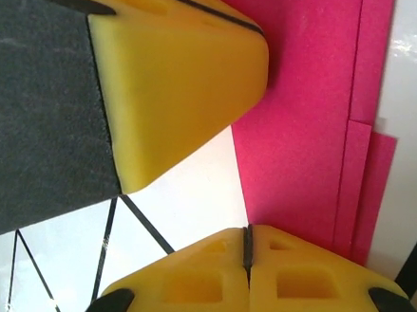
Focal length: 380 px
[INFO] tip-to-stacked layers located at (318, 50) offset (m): right 0.014, up 0.048, forward 0.009
